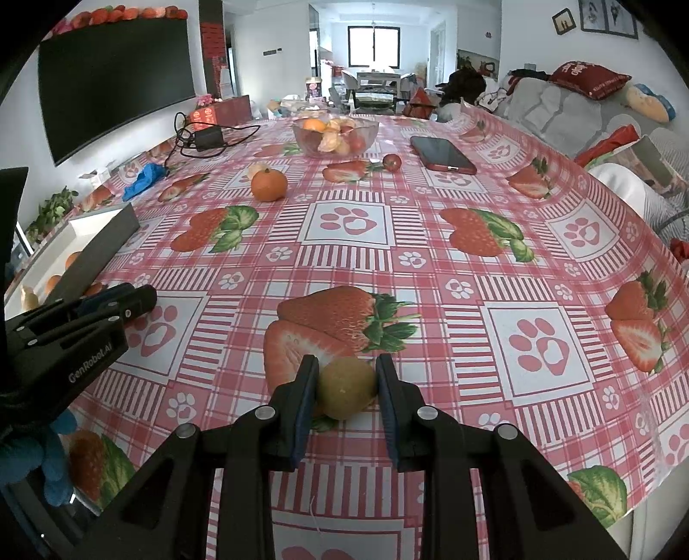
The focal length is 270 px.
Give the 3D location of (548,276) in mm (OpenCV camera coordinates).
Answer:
(164, -15, 171)

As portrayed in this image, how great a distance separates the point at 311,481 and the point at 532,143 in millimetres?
456

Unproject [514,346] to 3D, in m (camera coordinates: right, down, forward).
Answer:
(0.099, 0.031, 0.133)

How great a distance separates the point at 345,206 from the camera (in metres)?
0.237

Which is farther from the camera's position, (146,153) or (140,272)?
(146,153)

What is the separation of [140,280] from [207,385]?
0.443ft

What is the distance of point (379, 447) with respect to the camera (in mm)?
101

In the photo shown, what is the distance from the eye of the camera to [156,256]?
0.201 m

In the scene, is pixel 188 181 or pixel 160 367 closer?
pixel 160 367

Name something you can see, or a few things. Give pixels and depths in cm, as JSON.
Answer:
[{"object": "kiwi", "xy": [347, 389], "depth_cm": 10.1}]

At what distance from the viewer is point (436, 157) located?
12.91 inches

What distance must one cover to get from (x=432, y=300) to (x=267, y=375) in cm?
10.6

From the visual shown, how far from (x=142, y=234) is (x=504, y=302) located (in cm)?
35.5

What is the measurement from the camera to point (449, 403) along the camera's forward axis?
0.372 ft

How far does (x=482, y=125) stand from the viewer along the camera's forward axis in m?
0.426

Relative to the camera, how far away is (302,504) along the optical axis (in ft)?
0.272

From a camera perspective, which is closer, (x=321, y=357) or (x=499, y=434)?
(x=499, y=434)

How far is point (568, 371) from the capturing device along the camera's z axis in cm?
11.6
